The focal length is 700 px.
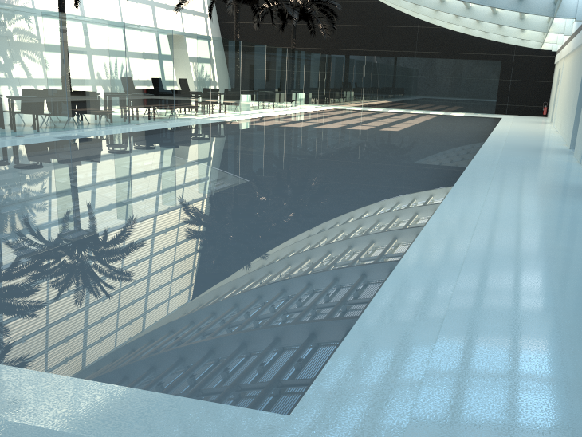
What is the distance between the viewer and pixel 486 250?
21.7 feet

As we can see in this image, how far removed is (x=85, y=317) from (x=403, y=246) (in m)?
3.42

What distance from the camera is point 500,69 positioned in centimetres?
3702

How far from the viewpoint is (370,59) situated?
3895 centimetres

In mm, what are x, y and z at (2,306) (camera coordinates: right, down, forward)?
(-1927, 587, 4641)

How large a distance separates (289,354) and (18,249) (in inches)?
128

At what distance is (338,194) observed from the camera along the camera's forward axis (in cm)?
992

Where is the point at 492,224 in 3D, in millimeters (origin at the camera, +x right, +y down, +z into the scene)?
(2279, 71, 7929)

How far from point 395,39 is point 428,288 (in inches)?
1418

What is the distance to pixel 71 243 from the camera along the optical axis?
254 inches

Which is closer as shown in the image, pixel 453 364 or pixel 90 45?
pixel 453 364

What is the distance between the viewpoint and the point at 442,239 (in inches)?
283

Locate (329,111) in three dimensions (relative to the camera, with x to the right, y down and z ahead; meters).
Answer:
(1.88, -5.10, 34.92)

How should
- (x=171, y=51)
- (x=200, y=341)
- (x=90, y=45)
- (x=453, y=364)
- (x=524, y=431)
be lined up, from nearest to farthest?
(x=524, y=431)
(x=453, y=364)
(x=200, y=341)
(x=90, y=45)
(x=171, y=51)

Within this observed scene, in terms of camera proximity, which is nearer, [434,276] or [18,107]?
[434,276]

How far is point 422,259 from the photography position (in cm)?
633

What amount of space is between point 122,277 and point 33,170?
6291 millimetres

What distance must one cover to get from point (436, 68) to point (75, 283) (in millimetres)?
34977

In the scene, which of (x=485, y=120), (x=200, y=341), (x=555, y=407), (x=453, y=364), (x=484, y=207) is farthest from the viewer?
(x=485, y=120)

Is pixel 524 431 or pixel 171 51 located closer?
pixel 524 431

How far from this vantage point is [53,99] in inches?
670

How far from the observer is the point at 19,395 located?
330 centimetres

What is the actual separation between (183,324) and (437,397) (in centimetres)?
178
